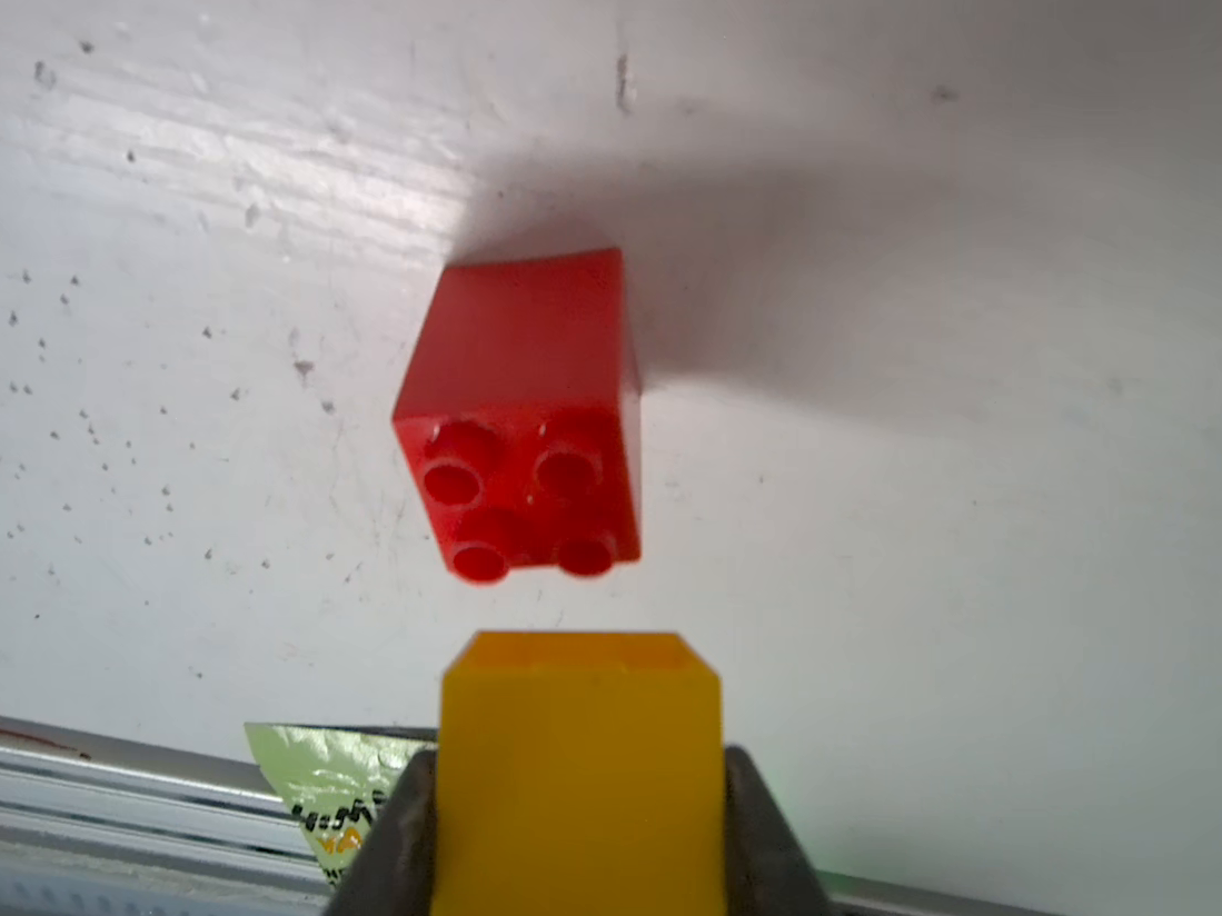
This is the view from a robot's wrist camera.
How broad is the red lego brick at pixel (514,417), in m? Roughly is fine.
Probably around 0.03 m.

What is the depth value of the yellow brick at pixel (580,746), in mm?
Close to 81 mm.

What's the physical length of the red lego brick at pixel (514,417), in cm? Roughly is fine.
I'd say 5 cm.

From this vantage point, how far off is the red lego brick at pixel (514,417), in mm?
The red lego brick at pixel (514,417) sits about 102 mm away.

